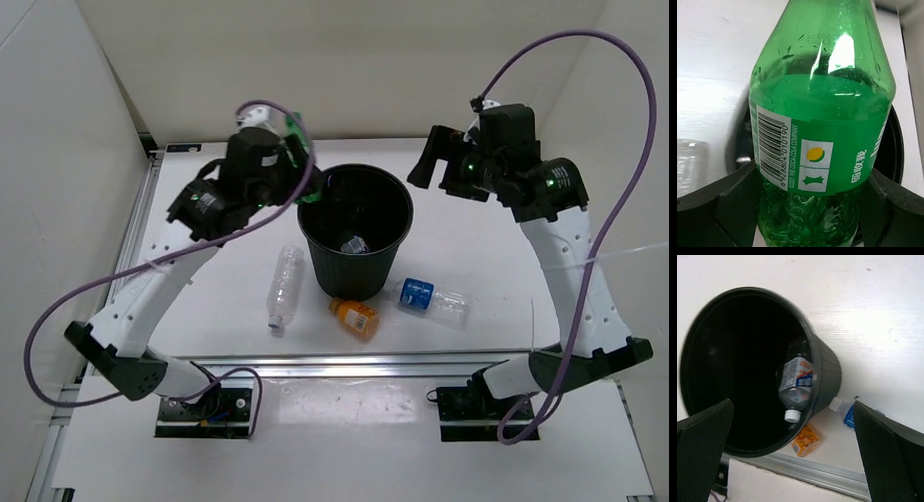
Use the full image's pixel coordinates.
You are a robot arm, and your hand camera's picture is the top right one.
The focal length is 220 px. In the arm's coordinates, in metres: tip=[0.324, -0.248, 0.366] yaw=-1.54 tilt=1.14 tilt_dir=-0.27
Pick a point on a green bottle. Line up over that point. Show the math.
Green bottle: at (822, 102)
Spot straight below the gripper: (809, 163)
Error right in the picture ≈ -0.037 m, after correcting for the viewing angle (in raw pixels, the point is right of the landing spot)
Error up in the picture ≈ 0.015 m
Picture right, in the arm's axes = (cos(yaw), sin(yaw)) = (cos(-1.54), sin(-1.54)) = (0.031, -1.000)
Picture up, in the arm's axes = (-sin(yaw), cos(yaw)) = (1.000, 0.031)
Move = error right × picture right + error up × picture up = -0.037 × (0.031, -1.000) + 0.015 × (1.000, 0.031) = (0.014, 0.037) m
New position = tip + move = (0.324, -0.248) + (0.014, 0.037) = (0.338, -0.211) m
Distance to move = √(0.014² + 0.037²) = 0.040 m
Lined up to begin with (within 0.02 m)? 0.040 ≥ 0.02, so no
